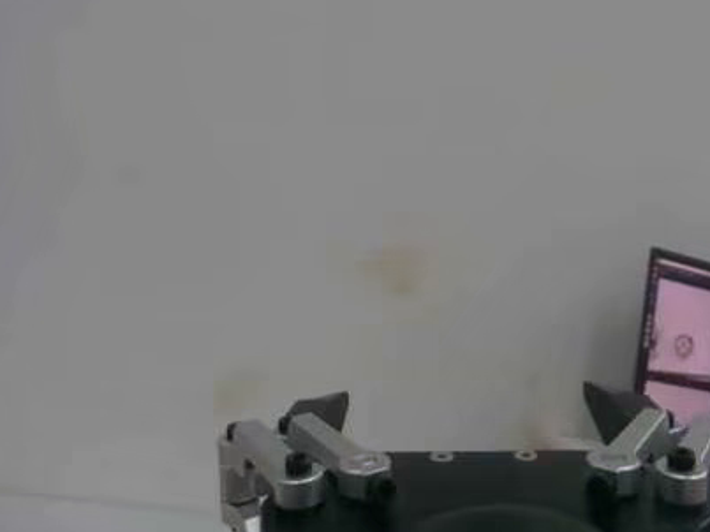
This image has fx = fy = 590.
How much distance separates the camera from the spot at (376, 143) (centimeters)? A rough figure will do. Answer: 71 centimeters.
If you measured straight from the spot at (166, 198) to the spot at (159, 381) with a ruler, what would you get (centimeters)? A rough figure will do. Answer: 20 centimeters.
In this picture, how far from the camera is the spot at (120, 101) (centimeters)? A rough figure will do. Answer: 68 centimeters.
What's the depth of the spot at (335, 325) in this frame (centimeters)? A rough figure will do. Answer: 71 centimeters.
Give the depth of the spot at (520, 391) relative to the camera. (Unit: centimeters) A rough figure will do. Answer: 74 centimeters.
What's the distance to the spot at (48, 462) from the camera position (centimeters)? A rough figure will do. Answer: 67 centimeters.
